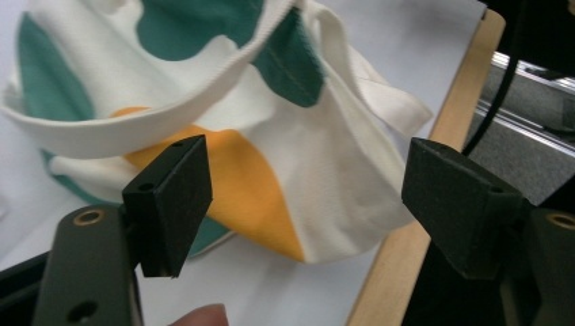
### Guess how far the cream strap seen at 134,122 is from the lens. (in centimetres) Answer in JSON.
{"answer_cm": 12.9}

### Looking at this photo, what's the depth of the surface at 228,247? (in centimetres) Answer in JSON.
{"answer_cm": 18.4}

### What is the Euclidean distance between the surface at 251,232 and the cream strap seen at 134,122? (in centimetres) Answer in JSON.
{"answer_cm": 7.6}

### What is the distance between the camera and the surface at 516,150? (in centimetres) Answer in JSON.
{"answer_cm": 107.4}

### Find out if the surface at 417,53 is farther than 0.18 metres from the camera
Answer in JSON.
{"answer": true}

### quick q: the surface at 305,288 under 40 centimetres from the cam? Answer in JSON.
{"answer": true}

